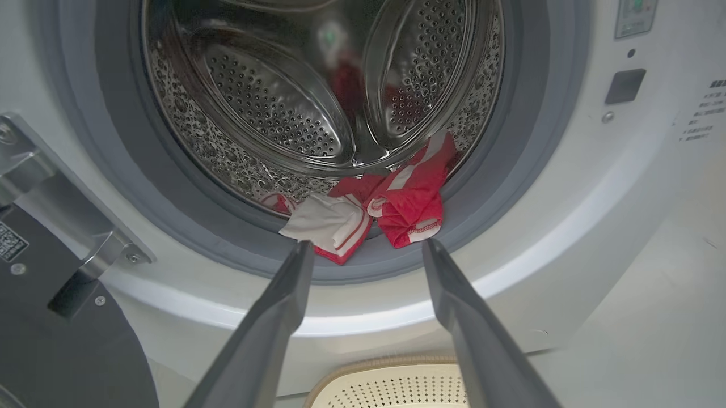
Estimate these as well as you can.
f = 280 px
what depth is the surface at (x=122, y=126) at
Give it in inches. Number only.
6.0
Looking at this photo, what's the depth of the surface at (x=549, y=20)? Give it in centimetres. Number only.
13.4
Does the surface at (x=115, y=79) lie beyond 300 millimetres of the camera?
no
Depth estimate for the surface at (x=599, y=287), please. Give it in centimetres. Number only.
30.6
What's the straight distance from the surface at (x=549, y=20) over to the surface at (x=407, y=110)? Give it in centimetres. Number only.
36.2
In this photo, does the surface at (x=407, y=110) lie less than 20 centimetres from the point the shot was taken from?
no
